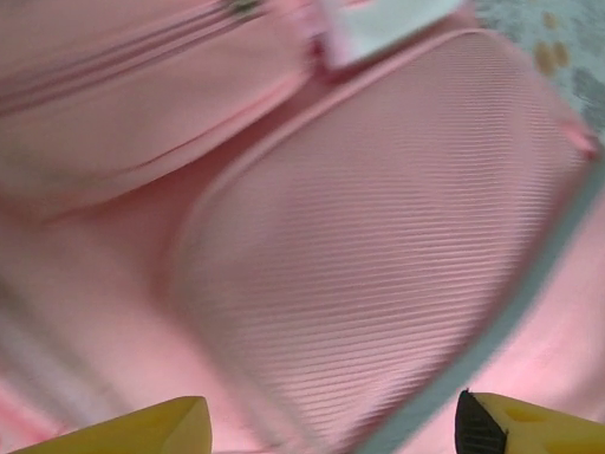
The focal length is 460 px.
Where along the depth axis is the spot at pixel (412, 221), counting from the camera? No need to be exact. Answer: 158 mm
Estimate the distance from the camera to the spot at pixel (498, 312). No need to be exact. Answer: 151 mm
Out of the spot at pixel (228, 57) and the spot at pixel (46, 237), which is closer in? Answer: the spot at pixel (46, 237)
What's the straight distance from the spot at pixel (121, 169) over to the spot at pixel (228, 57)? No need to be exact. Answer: 51 mm
